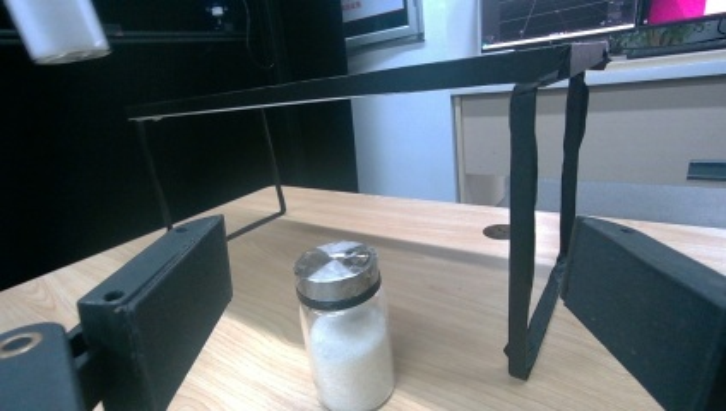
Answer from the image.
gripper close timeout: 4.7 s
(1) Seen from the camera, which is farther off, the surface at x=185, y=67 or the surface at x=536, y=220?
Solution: surface at x=185, y=67
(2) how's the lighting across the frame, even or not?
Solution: Uneven, the left background is very dark while the right side is much brighter.
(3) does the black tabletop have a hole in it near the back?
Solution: Yes, but the top is light wood-grain, not black.
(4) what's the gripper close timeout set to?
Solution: The gripper close timeout is 4.7 s.
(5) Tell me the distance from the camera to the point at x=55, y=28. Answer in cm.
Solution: 35.9
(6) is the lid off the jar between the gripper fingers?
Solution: No, it's on.
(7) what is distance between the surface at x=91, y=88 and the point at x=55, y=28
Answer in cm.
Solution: 98.4
